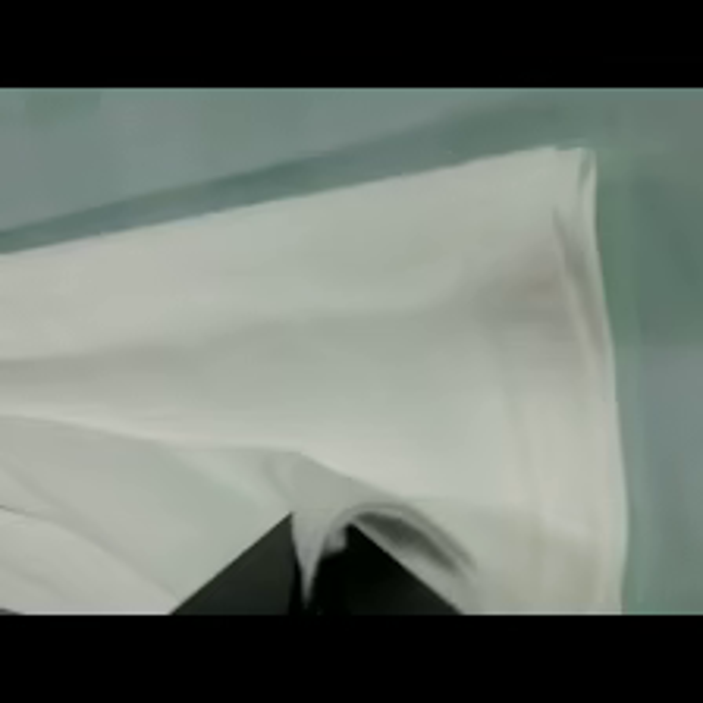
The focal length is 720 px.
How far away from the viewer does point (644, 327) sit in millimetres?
168

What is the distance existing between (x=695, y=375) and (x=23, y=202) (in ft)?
0.792

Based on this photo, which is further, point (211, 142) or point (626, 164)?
point (211, 142)

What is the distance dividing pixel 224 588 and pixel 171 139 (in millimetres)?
150

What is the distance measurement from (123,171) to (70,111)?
0.030m

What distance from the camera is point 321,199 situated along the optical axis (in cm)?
20.3

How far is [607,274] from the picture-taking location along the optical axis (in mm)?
168

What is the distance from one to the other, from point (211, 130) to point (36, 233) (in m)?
0.103

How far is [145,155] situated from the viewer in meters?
0.237

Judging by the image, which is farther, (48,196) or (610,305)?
(48,196)

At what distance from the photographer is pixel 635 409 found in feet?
0.578

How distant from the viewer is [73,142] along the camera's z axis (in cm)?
25.4

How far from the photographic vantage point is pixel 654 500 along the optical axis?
181 millimetres

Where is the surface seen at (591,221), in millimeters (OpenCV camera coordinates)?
(66, -39, 165)

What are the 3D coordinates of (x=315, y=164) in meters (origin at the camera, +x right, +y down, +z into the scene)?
(0.003, -0.063, 0.201)

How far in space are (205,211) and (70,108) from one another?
0.218ft

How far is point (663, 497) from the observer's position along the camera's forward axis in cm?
18.0

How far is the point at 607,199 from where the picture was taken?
0.534 ft

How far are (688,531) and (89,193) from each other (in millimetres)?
218

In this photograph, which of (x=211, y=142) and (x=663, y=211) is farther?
(x=211, y=142)

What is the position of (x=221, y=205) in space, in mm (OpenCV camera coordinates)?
(-26, -58, 226)
